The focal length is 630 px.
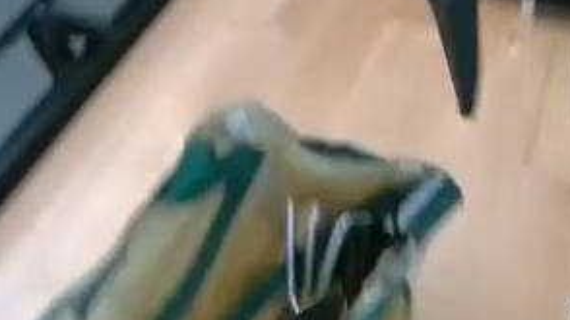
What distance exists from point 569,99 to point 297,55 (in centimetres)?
21.6

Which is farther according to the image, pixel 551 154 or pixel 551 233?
pixel 551 154

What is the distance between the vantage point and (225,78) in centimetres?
51.5

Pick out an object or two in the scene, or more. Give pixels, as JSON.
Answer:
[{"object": "bag", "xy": [220, 280]}]

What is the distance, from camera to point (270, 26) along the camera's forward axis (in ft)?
1.81

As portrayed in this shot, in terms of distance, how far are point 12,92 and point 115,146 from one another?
5.276 ft

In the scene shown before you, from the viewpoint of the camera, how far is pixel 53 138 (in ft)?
1.63

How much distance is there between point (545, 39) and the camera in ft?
1.58

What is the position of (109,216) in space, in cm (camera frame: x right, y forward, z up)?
(-11.4, 44.3, -3.9)

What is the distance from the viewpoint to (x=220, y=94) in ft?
1.65

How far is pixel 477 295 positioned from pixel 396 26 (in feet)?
0.84

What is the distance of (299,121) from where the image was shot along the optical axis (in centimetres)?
47.0

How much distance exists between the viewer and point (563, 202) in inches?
14.97

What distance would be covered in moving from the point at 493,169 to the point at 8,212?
12.98 inches

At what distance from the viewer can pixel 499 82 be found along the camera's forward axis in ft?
1.51

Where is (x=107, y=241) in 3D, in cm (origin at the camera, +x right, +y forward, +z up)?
(-11.2, 42.9, -5.4)
